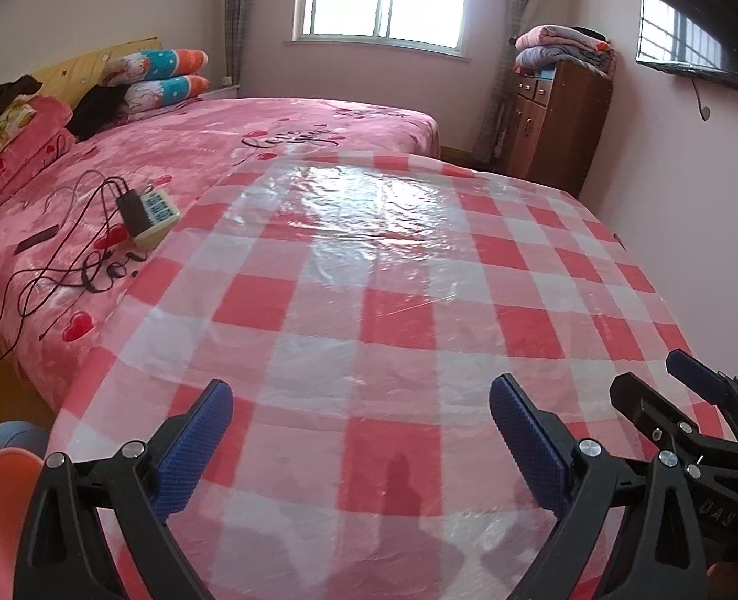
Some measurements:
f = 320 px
> Which one's further back, the wooden cabinet seen at [554, 116] or the spot at [171, 474]? Reply in plain English.
The wooden cabinet seen at [554, 116] is the farther one.
> What depth would a depth sensor at the camera report for the red-and-white checked cloth seen at [397, 315]? Reply in plain English.
The depth is 23.9 centimeters.
> For the spot at [153, 192] and the spot at [279, 490], how much farther from the camera is the first? Reply in plain English.
By about 37.7 centimeters.
> Between the wooden cabinet seen at [554, 116] and the red-and-white checked cloth seen at [397, 315], what's the distance? Reply in plain English.
Close to 146.1 centimeters.
